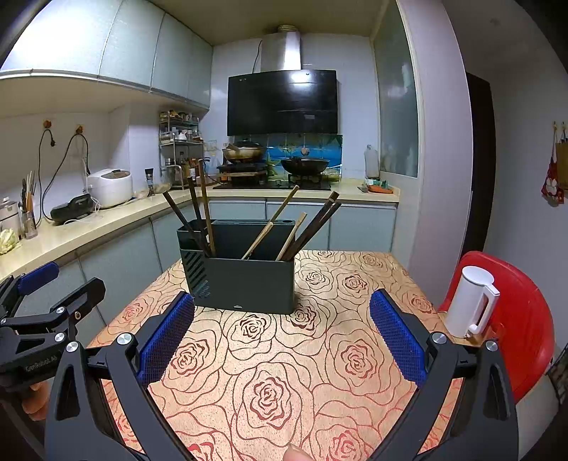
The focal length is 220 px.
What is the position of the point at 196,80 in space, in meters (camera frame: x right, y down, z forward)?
(-0.683, -1.211, 1.329)

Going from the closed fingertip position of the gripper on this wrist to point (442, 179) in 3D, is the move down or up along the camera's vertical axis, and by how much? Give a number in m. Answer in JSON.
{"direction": "up", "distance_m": 0.272}

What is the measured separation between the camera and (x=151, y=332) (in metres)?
0.069

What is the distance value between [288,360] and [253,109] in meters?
1.643

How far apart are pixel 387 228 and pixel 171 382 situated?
4.000ft

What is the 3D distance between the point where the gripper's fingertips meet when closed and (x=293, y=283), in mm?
252

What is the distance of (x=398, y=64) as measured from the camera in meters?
0.826

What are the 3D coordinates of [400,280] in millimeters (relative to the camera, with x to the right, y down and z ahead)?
(295, 119, 480)

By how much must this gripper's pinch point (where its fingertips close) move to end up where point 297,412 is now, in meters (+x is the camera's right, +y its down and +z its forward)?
(0.018, 0.183, 0.069)

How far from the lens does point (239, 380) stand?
0.247 metres

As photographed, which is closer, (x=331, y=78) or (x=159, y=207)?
(x=159, y=207)

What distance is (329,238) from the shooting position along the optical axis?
1231 mm

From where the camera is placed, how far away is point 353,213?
1.159 m

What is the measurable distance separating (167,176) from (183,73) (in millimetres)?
801

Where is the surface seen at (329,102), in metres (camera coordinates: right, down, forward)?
(0.347, -0.943, 1.356)

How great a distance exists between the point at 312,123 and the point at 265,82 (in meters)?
0.497

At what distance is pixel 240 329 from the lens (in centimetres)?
35.1

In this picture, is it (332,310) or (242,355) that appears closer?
(242,355)

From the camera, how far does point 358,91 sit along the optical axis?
1383mm

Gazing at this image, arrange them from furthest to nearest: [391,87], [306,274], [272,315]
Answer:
[391,87]
[306,274]
[272,315]

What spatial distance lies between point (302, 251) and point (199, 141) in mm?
1442

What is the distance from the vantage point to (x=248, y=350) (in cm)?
30.5

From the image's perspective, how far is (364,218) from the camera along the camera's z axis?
115.6 cm

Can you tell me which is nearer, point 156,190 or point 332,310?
point 332,310

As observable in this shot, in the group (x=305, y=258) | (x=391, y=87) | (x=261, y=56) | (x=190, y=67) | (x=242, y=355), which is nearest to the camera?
(x=242, y=355)

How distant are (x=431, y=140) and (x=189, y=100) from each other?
62.49 inches

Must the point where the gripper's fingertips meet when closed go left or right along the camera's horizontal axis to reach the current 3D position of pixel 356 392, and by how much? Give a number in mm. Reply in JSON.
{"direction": "right", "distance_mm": 98}
